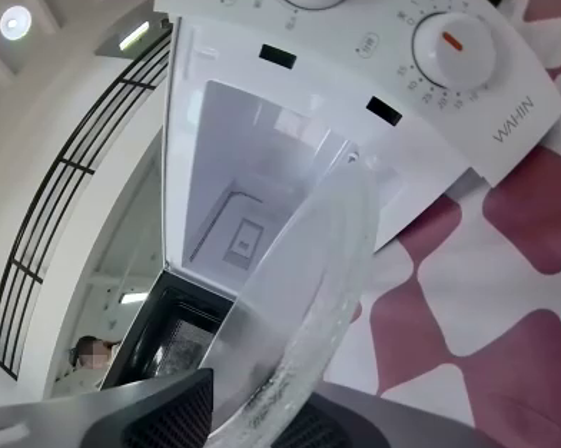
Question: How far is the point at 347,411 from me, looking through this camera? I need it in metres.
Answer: Around 0.060 metres.

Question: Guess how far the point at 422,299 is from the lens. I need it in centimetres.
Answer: 16.6 centimetres.

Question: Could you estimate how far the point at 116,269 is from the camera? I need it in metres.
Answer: Approximately 2.823 metres.

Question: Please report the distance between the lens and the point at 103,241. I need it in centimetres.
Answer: Looks like 209.5 centimetres.

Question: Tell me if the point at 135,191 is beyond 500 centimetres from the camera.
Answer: No

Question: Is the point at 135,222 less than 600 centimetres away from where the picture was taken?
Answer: Yes

